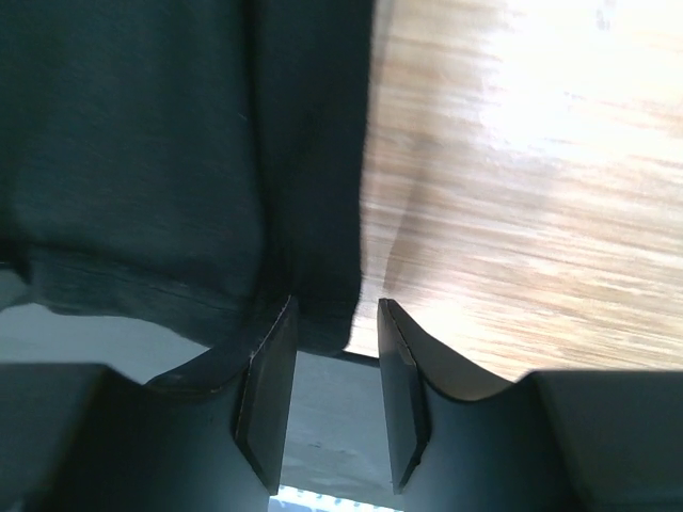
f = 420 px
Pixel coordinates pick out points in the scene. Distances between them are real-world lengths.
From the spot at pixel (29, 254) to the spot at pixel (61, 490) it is 0.163m.
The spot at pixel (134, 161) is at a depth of 0.133m.
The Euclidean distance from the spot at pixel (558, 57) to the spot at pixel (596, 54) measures 0.009m.
